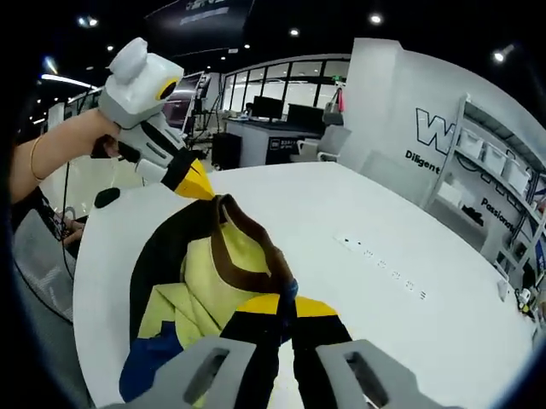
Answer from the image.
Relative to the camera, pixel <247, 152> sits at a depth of 227.2 cm.
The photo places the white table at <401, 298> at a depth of 26.5 cm.
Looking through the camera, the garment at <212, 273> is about 16.8 cm away.
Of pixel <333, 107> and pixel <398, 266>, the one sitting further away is pixel <333, 107>.
